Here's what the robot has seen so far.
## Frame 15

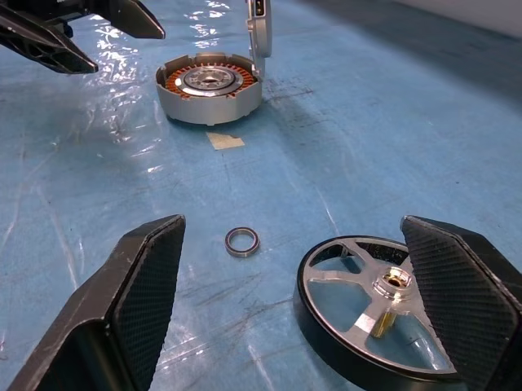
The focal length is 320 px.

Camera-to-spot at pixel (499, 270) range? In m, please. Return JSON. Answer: {"estimate_m": 0.067}
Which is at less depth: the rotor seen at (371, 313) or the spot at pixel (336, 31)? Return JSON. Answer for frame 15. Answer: {"estimate": "rotor seen at (371, 313)"}
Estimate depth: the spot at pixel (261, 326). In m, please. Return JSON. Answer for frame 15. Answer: {"estimate_m": 0.160}
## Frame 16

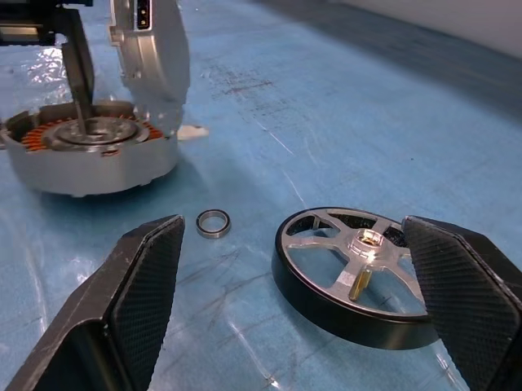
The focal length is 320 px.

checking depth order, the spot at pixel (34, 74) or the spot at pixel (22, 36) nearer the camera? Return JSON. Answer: {"estimate": "spot at pixel (22, 36)"}
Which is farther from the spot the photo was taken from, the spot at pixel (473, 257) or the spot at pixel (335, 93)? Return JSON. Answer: {"estimate": "spot at pixel (335, 93)"}
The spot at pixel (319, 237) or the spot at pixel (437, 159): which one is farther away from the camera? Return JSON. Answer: {"estimate": "spot at pixel (437, 159)"}
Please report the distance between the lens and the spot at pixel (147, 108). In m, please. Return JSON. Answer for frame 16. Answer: {"estimate_m": 0.176}
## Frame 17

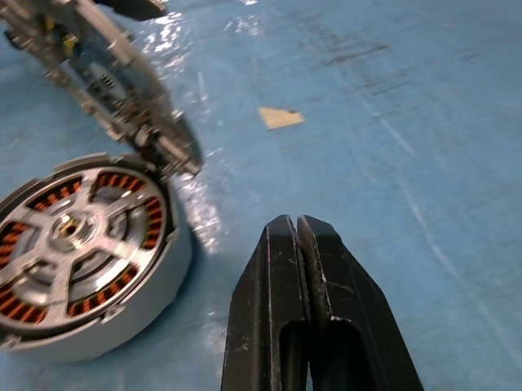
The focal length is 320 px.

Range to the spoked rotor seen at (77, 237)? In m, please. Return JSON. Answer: {"estimate_m": 0.138}
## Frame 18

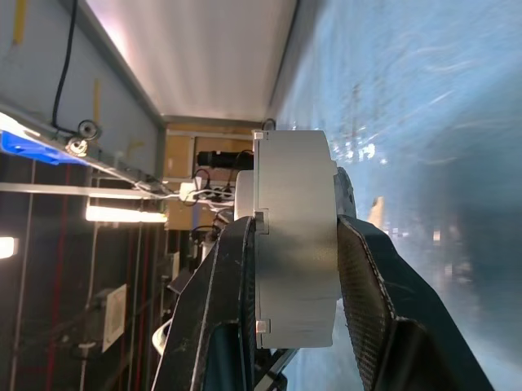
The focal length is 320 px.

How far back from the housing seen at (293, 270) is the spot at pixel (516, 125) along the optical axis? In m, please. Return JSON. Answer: {"estimate_m": 0.023}
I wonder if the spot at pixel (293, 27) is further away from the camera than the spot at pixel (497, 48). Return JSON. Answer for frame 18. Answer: {"estimate": true}
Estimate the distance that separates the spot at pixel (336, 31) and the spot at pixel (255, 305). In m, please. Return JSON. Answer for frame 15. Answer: {"estimate_m": 0.457}
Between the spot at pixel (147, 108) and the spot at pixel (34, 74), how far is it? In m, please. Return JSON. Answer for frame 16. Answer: {"estimate_m": 0.255}
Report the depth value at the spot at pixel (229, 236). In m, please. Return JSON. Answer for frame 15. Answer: {"estimate_m": 0.193}
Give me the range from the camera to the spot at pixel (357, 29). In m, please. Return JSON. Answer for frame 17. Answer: {"estimate_m": 0.301}
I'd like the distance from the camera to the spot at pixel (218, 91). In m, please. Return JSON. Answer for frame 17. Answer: {"estimate_m": 0.258}
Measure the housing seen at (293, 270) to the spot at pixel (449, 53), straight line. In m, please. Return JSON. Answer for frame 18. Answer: {"estimate_m": 0.144}
